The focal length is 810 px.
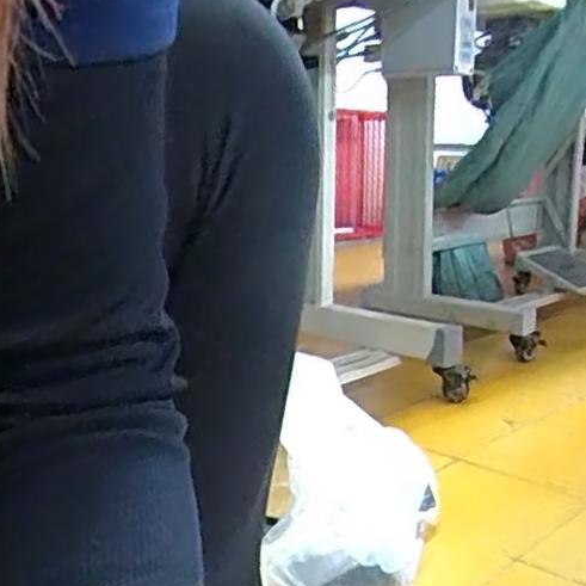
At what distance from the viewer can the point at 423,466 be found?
0.903 meters

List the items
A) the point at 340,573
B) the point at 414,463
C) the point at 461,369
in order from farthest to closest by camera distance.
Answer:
the point at 461,369 → the point at 414,463 → the point at 340,573

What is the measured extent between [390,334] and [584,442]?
360 mm

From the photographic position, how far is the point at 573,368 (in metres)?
1.427

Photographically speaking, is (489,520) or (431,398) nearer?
(489,520)

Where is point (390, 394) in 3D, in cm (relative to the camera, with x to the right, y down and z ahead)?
(16.9, 17.5, 139.0)

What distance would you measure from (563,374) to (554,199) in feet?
2.581

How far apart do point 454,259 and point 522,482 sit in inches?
36.77

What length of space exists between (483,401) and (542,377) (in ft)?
0.714

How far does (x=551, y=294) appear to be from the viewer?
1764 millimetres

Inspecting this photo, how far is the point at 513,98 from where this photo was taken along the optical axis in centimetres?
160.8

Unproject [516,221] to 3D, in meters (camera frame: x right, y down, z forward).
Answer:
(0.544, -0.174, 1.948)

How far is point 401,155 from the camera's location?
5.359 ft

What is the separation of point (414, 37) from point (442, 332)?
0.494m

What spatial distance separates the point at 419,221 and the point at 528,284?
51.7cm

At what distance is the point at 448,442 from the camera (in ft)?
4.208

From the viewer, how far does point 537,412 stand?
1.360 metres

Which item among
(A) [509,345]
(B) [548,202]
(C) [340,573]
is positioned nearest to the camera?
(C) [340,573]

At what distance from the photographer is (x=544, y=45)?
153.0 cm

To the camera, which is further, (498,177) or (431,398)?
(498,177)

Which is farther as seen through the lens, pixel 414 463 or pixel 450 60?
pixel 450 60

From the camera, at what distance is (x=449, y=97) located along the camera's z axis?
5.727 ft

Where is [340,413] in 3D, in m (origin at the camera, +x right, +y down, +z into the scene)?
(0.054, 0.136, 0.908)
